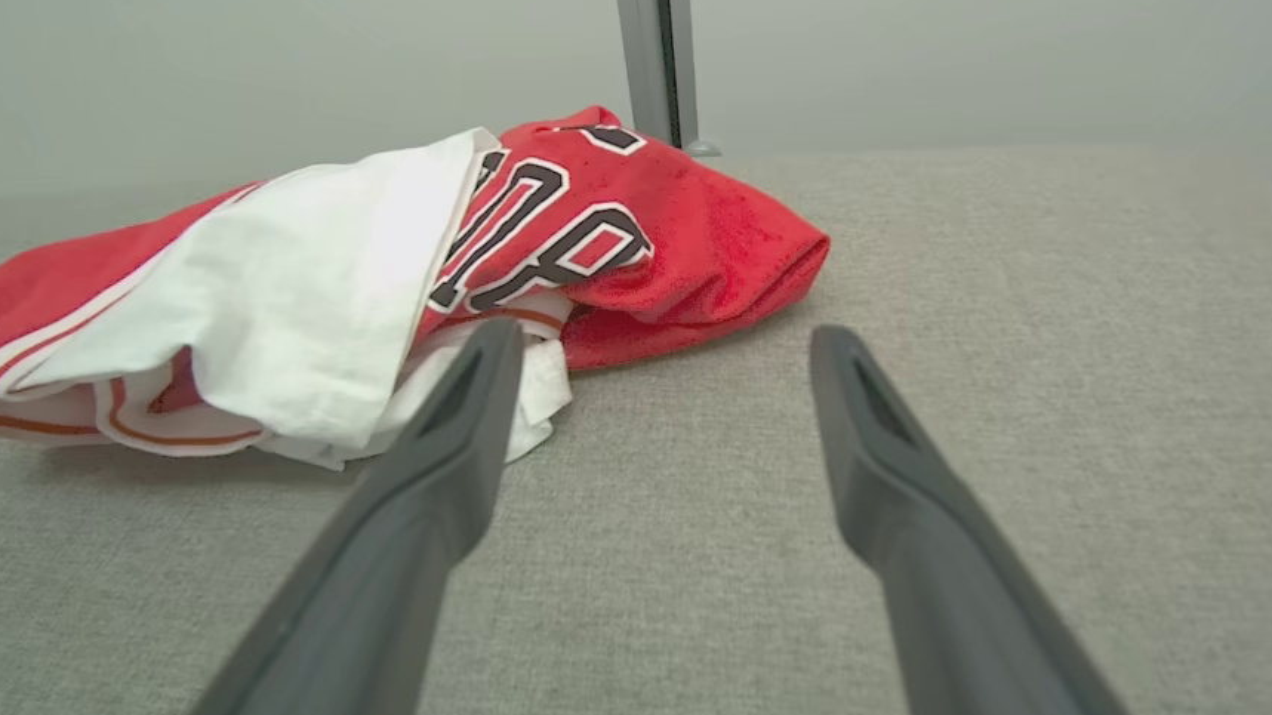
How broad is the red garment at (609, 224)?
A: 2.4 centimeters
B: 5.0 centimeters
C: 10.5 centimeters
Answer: C
